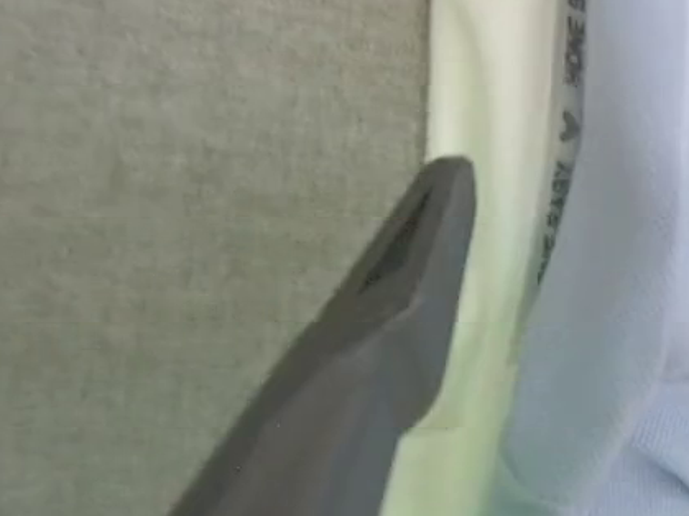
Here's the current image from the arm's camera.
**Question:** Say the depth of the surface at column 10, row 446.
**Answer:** Roughly 13.8 cm from the viewpoint.

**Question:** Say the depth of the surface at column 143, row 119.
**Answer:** Roughly 13.9 cm from the viewpoint.

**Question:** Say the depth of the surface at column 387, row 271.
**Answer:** Roughly 9.1 cm from the viewpoint.

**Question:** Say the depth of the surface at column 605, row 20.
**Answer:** Roughly 11.8 cm from the viewpoint.

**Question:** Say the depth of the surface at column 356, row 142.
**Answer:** Roughly 14.6 cm from the viewpoint.

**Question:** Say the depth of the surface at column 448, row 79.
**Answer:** Roughly 14.3 cm from the viewpoint.

